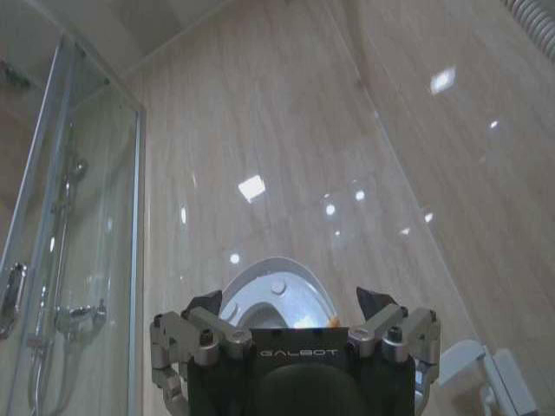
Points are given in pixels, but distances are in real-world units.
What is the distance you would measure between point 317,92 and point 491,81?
831mm

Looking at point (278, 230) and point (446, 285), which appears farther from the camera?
point (278, 230)

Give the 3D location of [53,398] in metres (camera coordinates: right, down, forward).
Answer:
(-0.639, 0.383, 0.768)

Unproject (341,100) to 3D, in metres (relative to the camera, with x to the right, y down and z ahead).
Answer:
(0.237, -0.345, 1.140)

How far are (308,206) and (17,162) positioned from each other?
68.93 inches

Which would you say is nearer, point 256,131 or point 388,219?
point 388,219

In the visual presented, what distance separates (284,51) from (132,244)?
3.171 ft

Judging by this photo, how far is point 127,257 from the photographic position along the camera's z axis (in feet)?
3.835

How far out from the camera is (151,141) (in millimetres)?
1463

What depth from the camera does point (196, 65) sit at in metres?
1.549

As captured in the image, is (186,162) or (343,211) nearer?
(343,211)

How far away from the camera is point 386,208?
35.53 inches

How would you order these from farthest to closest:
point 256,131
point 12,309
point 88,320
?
1. point 256,131
2. point 88,320
3. point 12,309

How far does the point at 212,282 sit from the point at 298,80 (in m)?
0.755

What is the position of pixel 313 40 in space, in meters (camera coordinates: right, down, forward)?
(0.143, -0.611, 1.311)

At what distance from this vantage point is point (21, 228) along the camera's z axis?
80.7cm

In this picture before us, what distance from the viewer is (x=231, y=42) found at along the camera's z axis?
1507mm

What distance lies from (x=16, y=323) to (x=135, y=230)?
540 millimetres

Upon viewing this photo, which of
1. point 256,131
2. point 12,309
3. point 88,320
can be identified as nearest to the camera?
point 12,309

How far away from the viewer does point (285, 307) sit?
60.3cm

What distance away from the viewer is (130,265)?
117.3cm

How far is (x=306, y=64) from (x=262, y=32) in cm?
34.0

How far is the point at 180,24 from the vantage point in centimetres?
162.6
